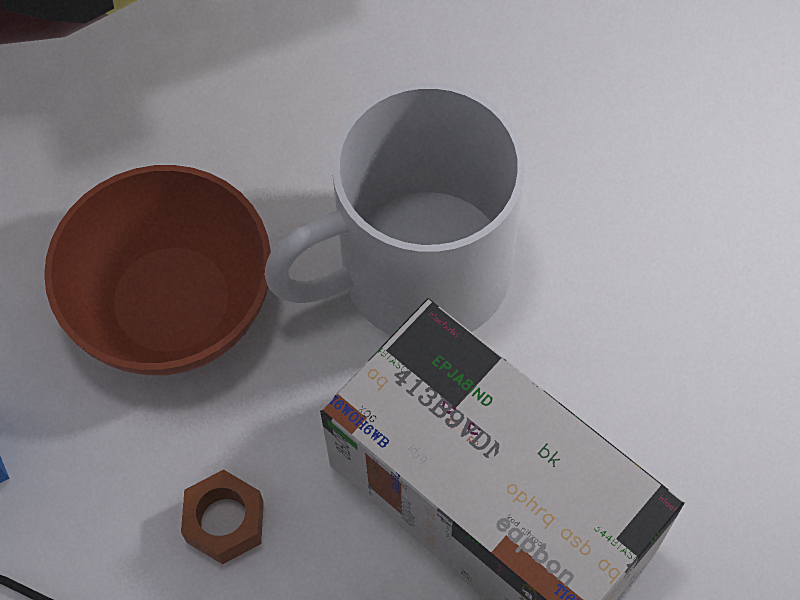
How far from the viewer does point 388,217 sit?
69.7cm

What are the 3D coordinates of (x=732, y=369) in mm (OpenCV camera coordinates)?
(149, 31, 668)

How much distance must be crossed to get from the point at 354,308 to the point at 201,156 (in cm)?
10.9

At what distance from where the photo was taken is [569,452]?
57.7 centimetres

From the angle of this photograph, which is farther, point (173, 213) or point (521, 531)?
point (173, 213)

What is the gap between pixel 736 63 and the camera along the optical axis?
2.406 feet

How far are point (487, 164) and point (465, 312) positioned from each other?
6.6cm

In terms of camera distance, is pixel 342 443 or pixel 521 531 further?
pixel 342 443

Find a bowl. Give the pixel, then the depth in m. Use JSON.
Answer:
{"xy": [158, 269], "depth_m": 0.688}

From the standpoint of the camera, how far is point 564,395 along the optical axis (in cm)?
66.4

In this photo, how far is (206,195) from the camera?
2.213ft

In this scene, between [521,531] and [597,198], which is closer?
[521,531]

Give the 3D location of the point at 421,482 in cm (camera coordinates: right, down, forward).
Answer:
(0.8, 7.0, 57.3)

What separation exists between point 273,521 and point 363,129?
0.172m

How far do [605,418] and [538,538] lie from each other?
0.111 m

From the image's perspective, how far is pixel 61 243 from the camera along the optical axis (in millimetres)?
656

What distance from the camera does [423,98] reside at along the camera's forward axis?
0.626 meters

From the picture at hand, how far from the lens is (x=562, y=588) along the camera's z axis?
21.87 inches
